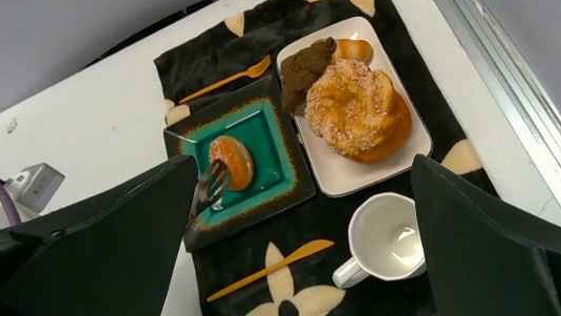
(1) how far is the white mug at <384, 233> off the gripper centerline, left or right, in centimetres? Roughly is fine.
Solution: 7 centimetres to the right
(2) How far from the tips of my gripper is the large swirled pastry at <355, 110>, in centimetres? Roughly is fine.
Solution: 37 centimetres
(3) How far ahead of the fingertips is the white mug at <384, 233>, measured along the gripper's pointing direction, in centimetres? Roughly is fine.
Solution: 10 centimetres
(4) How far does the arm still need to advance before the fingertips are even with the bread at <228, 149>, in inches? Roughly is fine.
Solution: 10 inches
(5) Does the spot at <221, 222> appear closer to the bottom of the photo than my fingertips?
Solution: yes
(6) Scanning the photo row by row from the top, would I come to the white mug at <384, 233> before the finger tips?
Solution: no
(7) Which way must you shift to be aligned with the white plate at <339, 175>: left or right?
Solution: right
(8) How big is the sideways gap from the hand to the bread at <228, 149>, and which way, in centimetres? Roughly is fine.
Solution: 12 centimetres to the left
